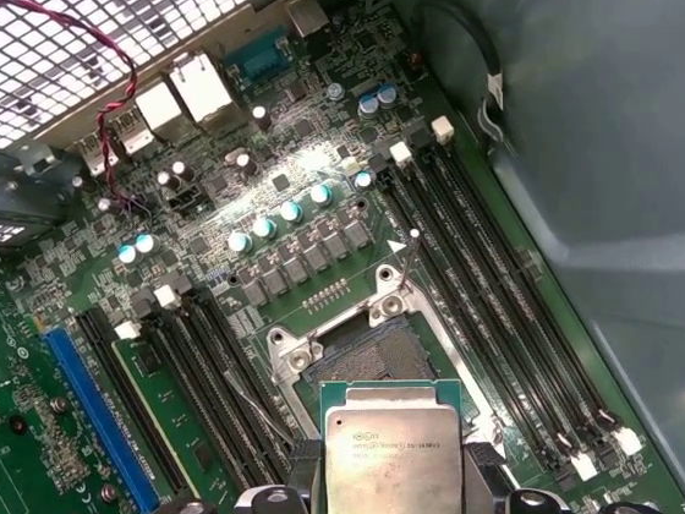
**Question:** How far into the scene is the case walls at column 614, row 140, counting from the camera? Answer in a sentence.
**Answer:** That's 0.129 m.

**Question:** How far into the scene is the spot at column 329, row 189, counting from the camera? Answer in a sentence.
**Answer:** That's 0.213 m.

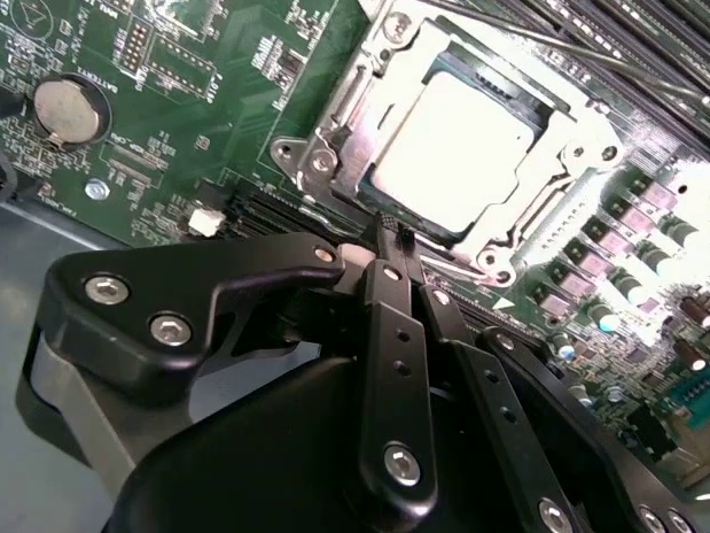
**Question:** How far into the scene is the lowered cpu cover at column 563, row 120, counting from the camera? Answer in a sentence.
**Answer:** That's 0.141 m.

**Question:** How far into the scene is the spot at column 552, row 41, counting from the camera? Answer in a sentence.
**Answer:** That's 0.134 m.

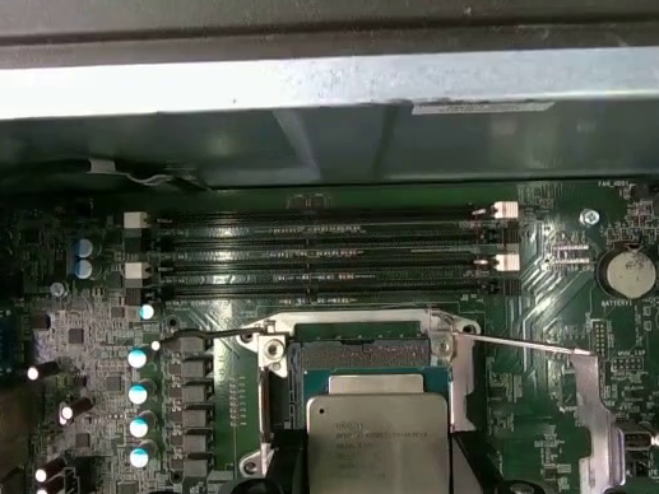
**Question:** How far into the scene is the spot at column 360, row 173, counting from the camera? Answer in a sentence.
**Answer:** That's 0.190 m.

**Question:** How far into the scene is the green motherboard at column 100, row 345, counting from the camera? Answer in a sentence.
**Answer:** That's 0.220 m.

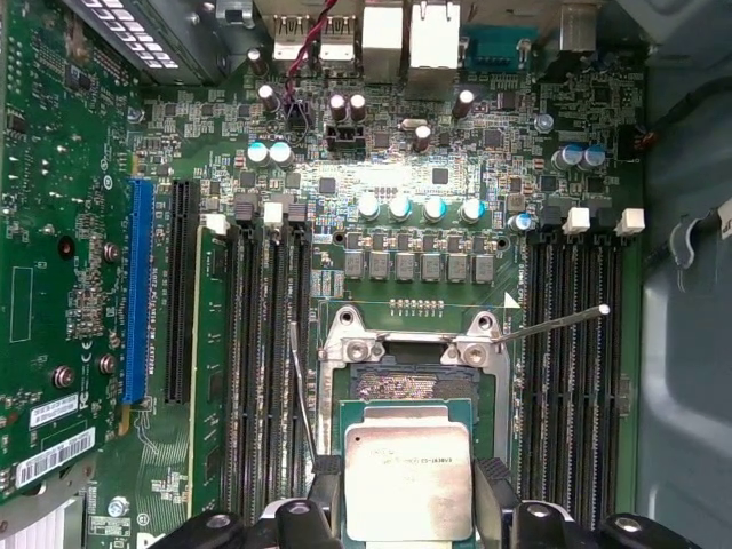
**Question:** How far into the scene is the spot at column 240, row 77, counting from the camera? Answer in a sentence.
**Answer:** That's 0.188 m.

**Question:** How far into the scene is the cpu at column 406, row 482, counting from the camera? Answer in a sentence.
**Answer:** That's 0.146 m.

